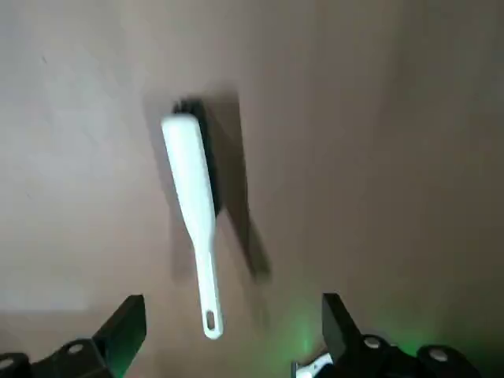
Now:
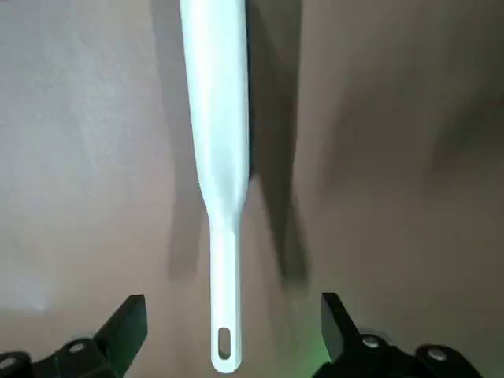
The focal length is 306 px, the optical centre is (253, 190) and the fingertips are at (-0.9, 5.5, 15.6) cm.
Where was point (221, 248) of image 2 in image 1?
[202, 263]
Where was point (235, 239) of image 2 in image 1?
[211, 256]
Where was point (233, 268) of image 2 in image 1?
[211, 274]
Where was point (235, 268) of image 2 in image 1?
[212, 274]
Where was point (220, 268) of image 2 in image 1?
[202, 275]
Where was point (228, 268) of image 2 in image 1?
[208, 274]
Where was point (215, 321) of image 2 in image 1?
[203, 307]
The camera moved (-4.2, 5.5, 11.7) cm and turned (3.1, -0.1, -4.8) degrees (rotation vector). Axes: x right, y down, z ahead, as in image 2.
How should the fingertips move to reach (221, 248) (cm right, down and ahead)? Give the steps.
Same point in image 1: (202, 263)
Lens distortion: small
Corrected for the turn = (202, 263) rotated by (-3.1, 0.1, 4.8) degrees = (195, 276)
Shift in y = 276 - 248 = 28 px
Pixels from centre = 276 - 190 = 86 px
Depth = (focal length * move down - pixels from centre * move ahead) / shift = (306 * 5.5 - 86 * 11.7) / 28 = (1683 - 1006.2) / 28 = 676.8 / 28 = 24.2 cm
Right of the camera = (x - centre x) * depth / focal length = (221 - 253) * 24.2 / 306 = -2.5 cm
Down from the camera = (y - centre y) * depth / focal length = (248 - 190) * 24.2 / 306 = 4.6 cm
Offset = (right, down, depth) - fingertips = (-2.5, 4.6, 24.2) - (-0.9, 5.5, 15.6) = (-1.6, -0.9, 8.6) cm
If I closed now, would that point be between the fingertips? no
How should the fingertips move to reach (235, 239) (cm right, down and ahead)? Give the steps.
Same point in image 1: (211, 256)
Lens distortion: small
Corrected for the turn = (211, 256) rotated by (-3.1, 0.1, 4.8) degrees = (205, 270)
Shift in y = 270 - 239 = 31 px
Pixels from centre = 270 - 190 = 80 px
Depth = (focal length * move down - pixels from centre * move ahead) / shift = (306 * 5.5 - 80 * 11.7) / 31 = (1683 - 936) / 31 = 747 / 31 = 24.1 cm
Right of the camera = (x - centre x) * depth / focal length = (235 - 253) * 24.1 / 306 = -1.4 cm
Down from the camera = (y - centre y) * depth / focal length = (239 - 190) * 24.1 / 306 = 3.9 cm
Offset = (right, down, depth) - fingertips = (-1.4, 3.9, 24.1) - (-0.9, 5.5, 15.6) = (-0.5, -1.6, 8.5) cm
If I closed now, would that point be between the fingertips? no
